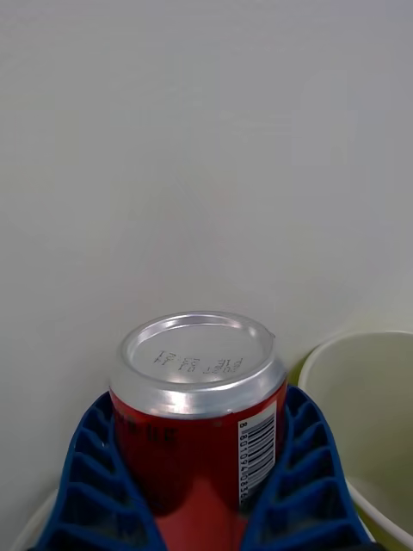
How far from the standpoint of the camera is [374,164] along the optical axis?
28.6 centimetres

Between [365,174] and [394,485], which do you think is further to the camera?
[394,485]

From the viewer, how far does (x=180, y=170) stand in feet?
0.65

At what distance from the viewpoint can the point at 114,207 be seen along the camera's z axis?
183 mm

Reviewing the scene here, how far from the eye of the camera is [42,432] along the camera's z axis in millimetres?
200

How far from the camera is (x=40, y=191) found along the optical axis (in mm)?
166

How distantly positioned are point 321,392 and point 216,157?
0.804 ft

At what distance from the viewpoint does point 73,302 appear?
0.18 m

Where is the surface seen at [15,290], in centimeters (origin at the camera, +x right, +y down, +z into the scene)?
(-9.7, 0.7, 17.2)

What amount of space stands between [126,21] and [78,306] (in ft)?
0.48

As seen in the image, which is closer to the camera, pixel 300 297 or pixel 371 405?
pixel 300 297

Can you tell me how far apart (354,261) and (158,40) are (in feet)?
0.78

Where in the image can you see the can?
(198,414)

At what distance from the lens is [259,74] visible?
0.695 ft

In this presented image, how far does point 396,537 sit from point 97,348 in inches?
7.91

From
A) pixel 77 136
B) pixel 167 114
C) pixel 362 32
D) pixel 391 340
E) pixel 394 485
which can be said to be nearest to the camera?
pixel 77 136

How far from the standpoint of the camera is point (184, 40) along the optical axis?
0.602ft

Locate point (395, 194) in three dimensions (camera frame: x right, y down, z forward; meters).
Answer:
(0.175, -0.077, 0.310)
